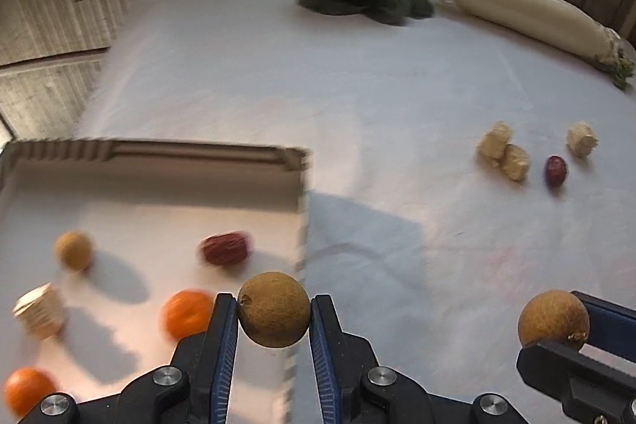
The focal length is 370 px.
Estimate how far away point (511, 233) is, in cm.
22.1
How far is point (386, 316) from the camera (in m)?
0.196
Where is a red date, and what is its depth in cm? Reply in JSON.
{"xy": [556, 170], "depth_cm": 23.3}
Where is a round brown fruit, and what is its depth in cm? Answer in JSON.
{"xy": [274, 316], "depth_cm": 10.9}
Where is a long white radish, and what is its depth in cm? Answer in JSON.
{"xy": [523, 14], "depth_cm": 33.7}
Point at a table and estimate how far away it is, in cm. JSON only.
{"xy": [396, 114], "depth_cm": 27.8}
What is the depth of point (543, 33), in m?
0.346
